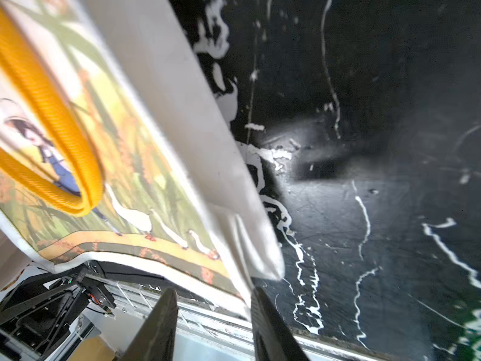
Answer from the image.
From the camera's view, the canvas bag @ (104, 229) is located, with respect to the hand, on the left.
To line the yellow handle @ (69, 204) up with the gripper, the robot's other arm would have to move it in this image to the right.
